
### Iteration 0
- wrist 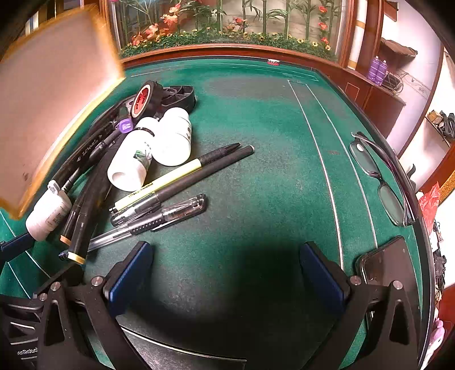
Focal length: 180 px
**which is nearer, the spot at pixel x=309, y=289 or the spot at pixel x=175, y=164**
spot at pixel x=309, y=289


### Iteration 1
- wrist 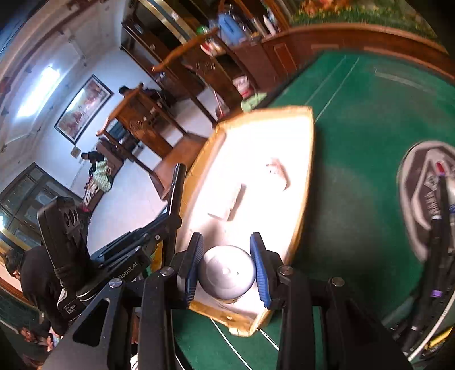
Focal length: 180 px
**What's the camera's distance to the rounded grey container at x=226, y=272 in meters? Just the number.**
0.094

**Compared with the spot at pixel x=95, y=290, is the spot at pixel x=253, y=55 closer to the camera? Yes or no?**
no

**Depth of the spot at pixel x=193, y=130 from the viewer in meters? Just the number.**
2.383

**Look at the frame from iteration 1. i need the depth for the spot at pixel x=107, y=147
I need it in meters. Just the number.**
3.447


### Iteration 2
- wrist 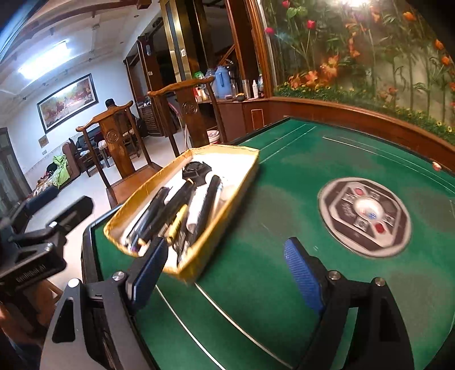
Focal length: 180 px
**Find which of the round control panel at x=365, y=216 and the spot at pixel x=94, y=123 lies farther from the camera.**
spot at pixel x=94, y=123

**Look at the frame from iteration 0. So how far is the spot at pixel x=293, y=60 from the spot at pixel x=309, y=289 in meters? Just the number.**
1.258

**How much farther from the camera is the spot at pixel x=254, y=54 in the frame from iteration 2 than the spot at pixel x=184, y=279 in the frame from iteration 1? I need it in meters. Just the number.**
1.210

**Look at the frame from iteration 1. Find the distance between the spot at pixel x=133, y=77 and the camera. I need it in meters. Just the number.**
3.407

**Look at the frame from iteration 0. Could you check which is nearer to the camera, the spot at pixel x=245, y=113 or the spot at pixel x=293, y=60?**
spot at pixel x=245, y=113

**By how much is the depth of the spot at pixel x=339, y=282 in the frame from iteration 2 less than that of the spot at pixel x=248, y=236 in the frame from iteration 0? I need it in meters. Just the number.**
0.050

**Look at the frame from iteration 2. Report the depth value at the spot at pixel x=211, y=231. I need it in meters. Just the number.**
0.206

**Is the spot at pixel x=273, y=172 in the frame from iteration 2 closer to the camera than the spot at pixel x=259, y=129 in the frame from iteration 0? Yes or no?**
no

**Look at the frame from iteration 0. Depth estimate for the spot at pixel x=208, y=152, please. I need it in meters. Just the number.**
0.162

